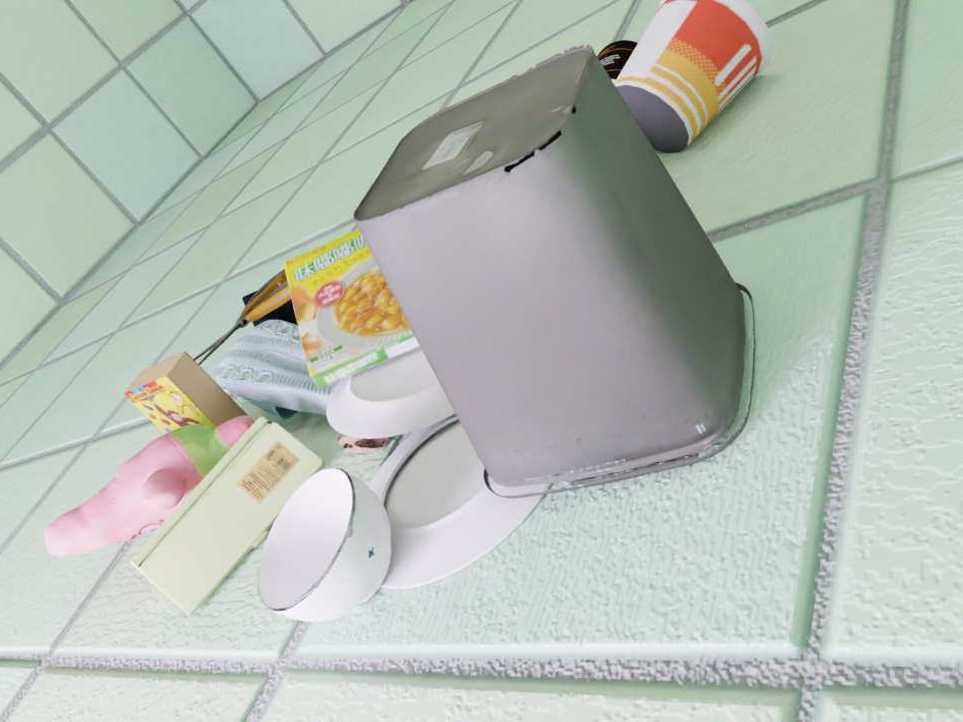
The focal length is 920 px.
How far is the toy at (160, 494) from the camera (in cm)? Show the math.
Edges: (68, 556), (240, 416)
Real span ≈ 22.8 cm
Span in the image = √((240 - 68)² + (556 - 416)²) = 222 px
Depth = focal length · real span / span in the image = 920 · 22.8 / 222 = 94.5 cm
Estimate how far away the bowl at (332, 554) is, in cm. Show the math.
Edges: (325, 468), (325, 621)
Real span ≈ 11.4 cm
Span in the image = 621 - 468 = 153 px
Depth = focal length · real span / span in the image = 920 · 11.4 / 153 = 68.5 cm
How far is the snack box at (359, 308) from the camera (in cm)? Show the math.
Edges: (313, 248), (367, 368)
Real span ≈ 13.0 cm
Span in the image = √((367 - 313)² + (368 - 248)²) = 132 px
Depth = focal length · real span / span in the image = 920 · 13.0 / 132 = 90.6 cm
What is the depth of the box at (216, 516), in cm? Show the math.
Edges: (297, 438), (157, 589)
Real span ≈ 19.8 cm
Span in the image = √((297 - 157)² + (589 - 438)²) = 206 px
Depth = focal length · real span / span in the image = 920 · 19.8 / 206 = 88.4 cm
